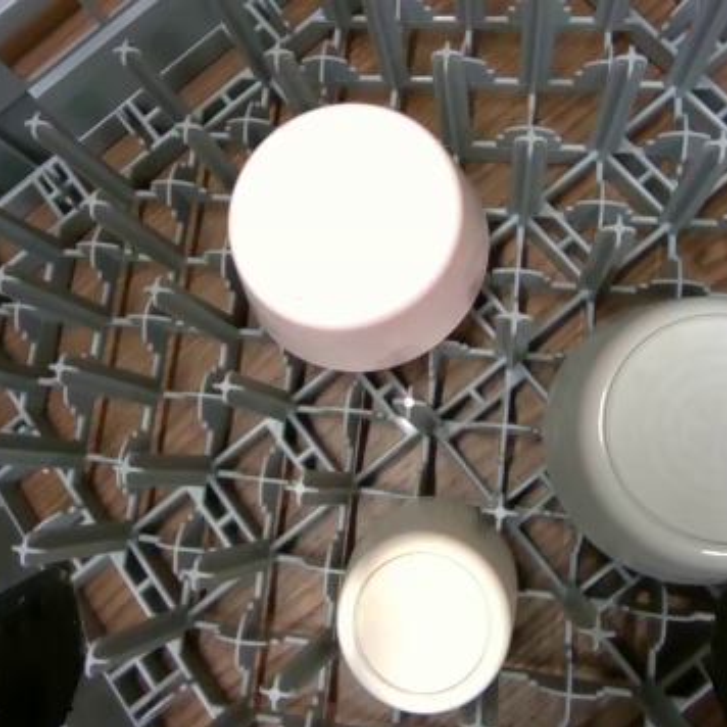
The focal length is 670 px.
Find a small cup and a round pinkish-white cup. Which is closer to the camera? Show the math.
Small cup: pixel (429, 589), depth ≈ 21.6 cm
Round pinkish-white cup: pixel (356, 223), depth ≈ 26.8 cm
Depths: 21.6 < 26.8
Closer: small cup
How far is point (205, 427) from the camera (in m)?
0.333
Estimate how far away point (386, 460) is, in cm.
33.1
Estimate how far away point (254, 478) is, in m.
0.335
